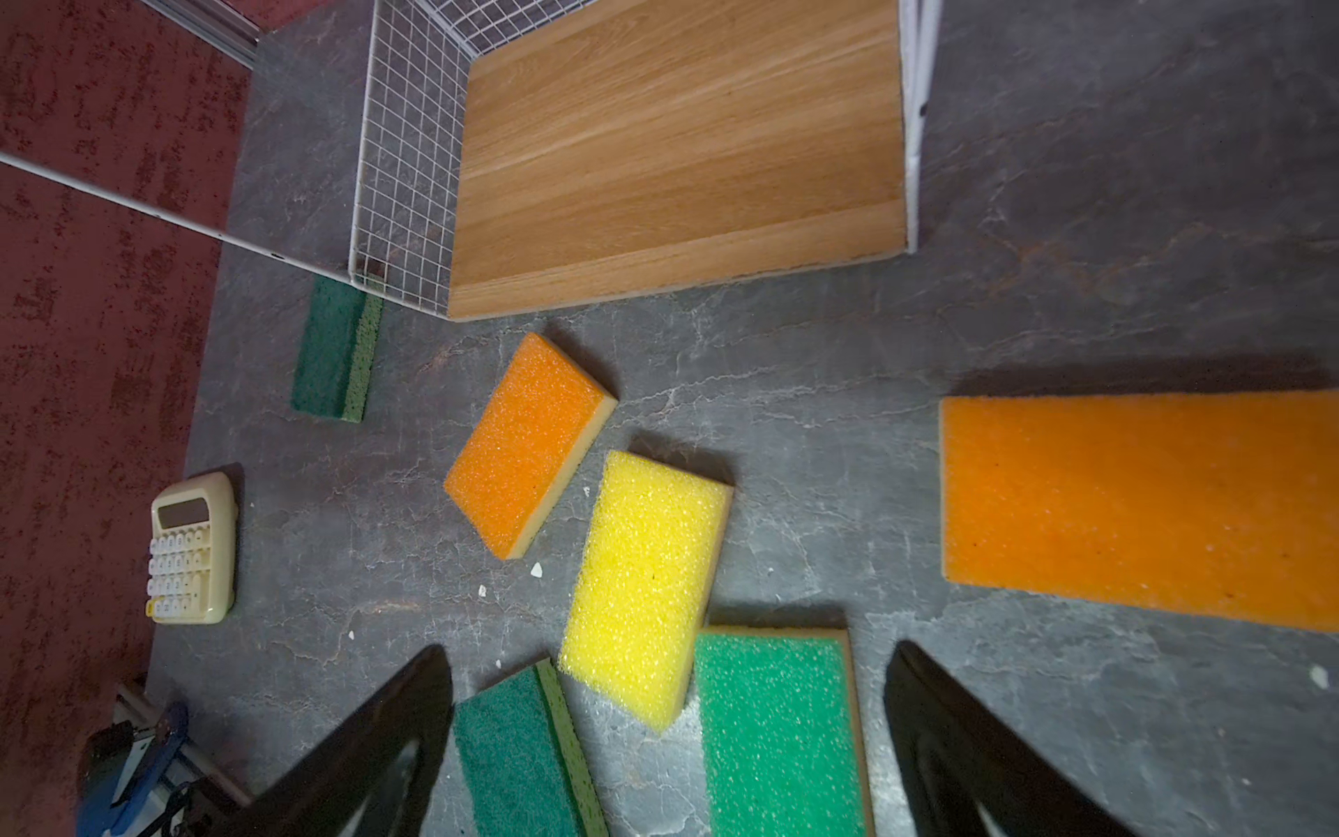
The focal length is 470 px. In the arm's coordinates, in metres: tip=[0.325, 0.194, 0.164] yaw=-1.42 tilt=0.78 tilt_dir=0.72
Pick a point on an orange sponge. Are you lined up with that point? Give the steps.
Orange sponge: pixel (546, 413)
Going straight down, the gripper lands at: (803, 568)
Error right in the image ≈ -0.141 m
Error up in the image ≈ 0.078 m
Image right, in the arm's axes = (cos(yaw), sin(yaw)) = (cos(-1.42), sin(-1.42)) = (0.150, -0.989)
Image up, in the arm's axes = (-sin(yaw), cos(yaw)) = (0.989, 0.150)
Move = error right × image right + error up × image up = -0.141 × (0.150, -0.989) + 0.078 × (0.989, 0.150) = (0.056, 0.151) m
New position = tip + move = (0.325, 0.194) + (0.056, 0.151) = (0.381, 0.345) m
Distance to move = √(0.056² + 0.151²) = 0.161 m
Lined up (within 0.02 m)? 0.161 ≥ 0.02, so no
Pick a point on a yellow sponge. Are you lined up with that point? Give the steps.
Yellow sponge: pixel (657, 524)
Going straight down, the gripper lands at: (803, 568)
Error right in the image ≈ -0.067 m
Error up in the image ≈ 0.019 m
Image right, in the arm's axes = (cos(yaw), sin(yaw)) = (cos(-1.42), sin(-1.42)) = (0.150, -0.989)
Image up, in the arm's axes = (-sin(yaw), cos(yaw)) = (0.989, 0.150)
Move = error right × image right + error up × image up = -0.067 × (0.150, -0.989) + 0.019 × (0.989, 0.150) = (0.009, 0.069) m
New position = tip + move = (0.325, 0.194) + (0.009, 0.069) = (0.334, 0.263) m
Distance to move = √(0.009² + 0.069²) = 0.070 m
Lined up (within 0.02 m)? 0.070 ≥ 0.02, so no
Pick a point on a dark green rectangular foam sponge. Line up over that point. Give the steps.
Dark green rectangular foam sponge: pixel (332, 376)
Going straight down, the gripper lands at: (803, 568)
Error right in the image ≈ -0.358 m
Error up in the image ≈ 0.121 m
Image right, in the arm's axes = (cos(yaw), sin(yaw)) = (cos(-1.42), sin(-1.42)) = (0.150, -0.989)
Image up, in the arm's axes = (-sin(yaw), cos(yaw)) = (0.989, 0.150)
Move = error right × image right + error up × image up = -0.358 × (0.150, -0.989) + 0.121 × (0.989, 0.150) = (0.066, 0.372) m
New position = tip + move = (0.325, 0.194) + (0.066, 0.372) = (0.391, 0.566) m
Distance to move = √(0.066² + 0.372²) = 0.378 m
Lined up before the move (within 0.02 m)? 0.378 ≥ 0.02, so no
